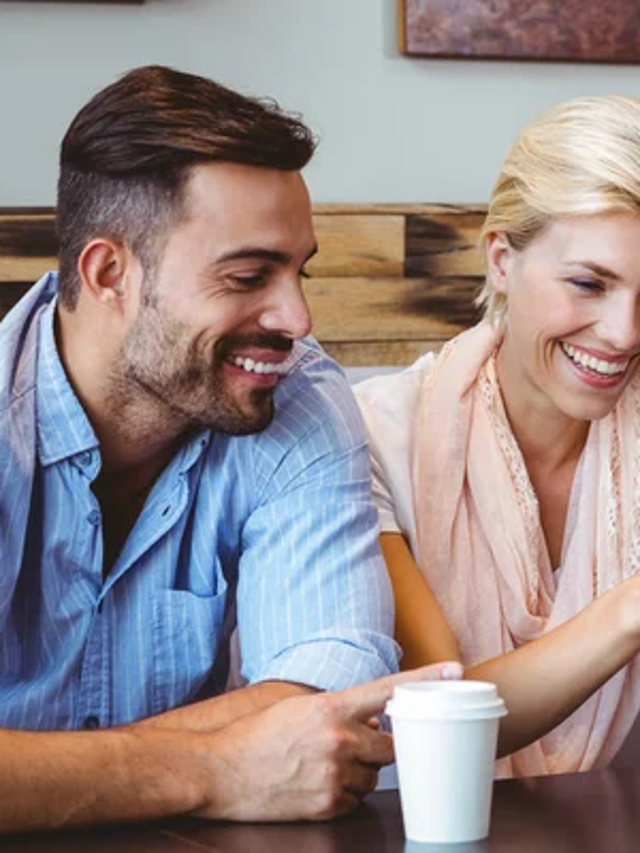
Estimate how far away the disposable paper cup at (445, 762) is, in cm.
124.2
